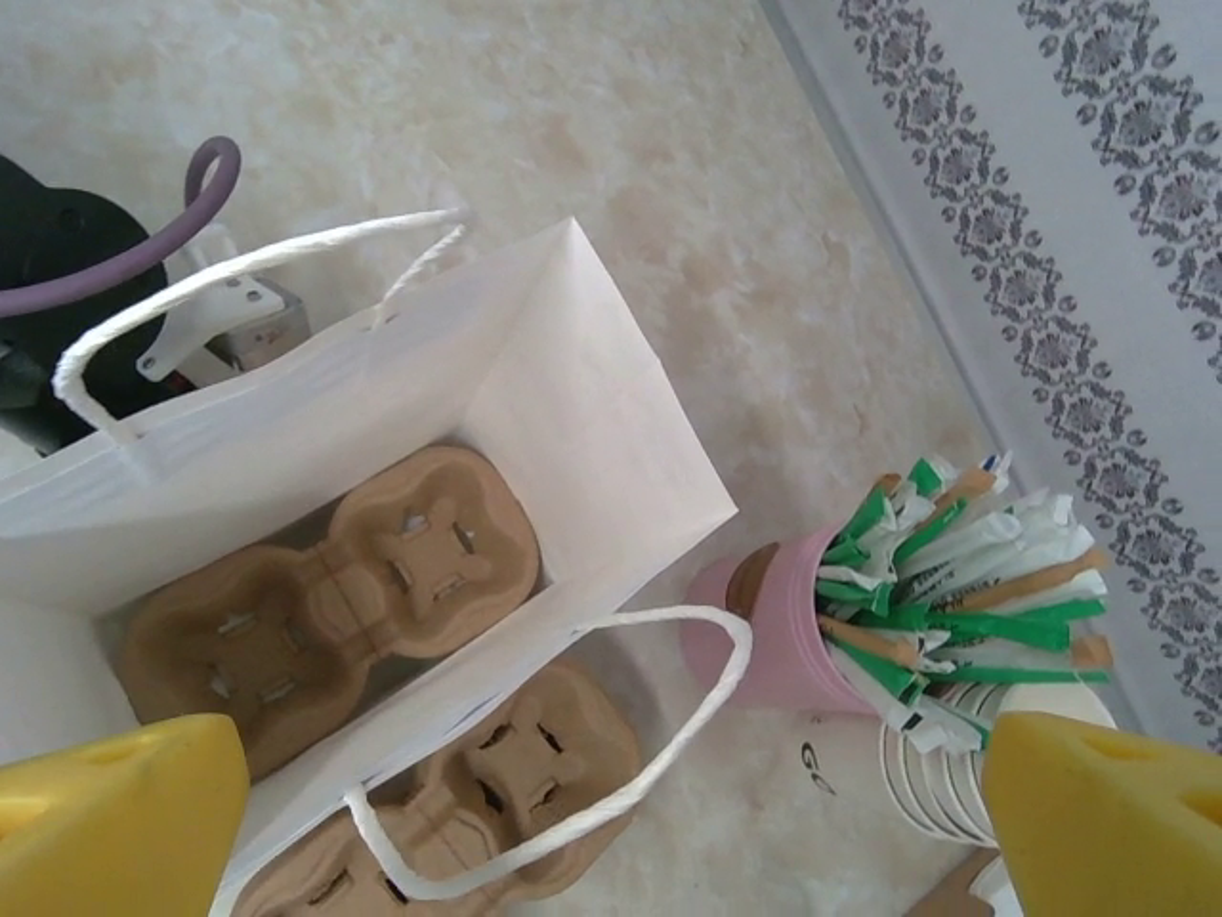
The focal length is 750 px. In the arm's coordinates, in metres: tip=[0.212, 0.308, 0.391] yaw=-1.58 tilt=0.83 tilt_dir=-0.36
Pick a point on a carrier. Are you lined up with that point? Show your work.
Carrier: pixel (325, 593)
Where the gripper would land if it went straight down: (382, 722)
Offset right in the image ≈ -0.038 m
Offset up in the image ≈ 0.064 m
Image right, in the arm's axes = (cos(yaw), sin(yaw)) = (cos(-1.58), sin(-1.58)) = (-0.009, -1.000)
Image up, in the arm's axes = (-sin(yaw), cos(yaw)) = (1.000, -0.009)
Move = offset right * image right + offset up * image up = -0.038 * (-0.009, -1.000) + 0.064 * (1.000, -0.009) = (0.064, 0.037) m
New position = tip + move = (0.212, 0.308) + (0.064, 0.037) = (0.276, 0.345) m
Length of the move = sqrt(0.064^2 + 0.037^2) = 0.074 m
Lined up (within 0.02 m)? 0.074 >= 0.02, so no
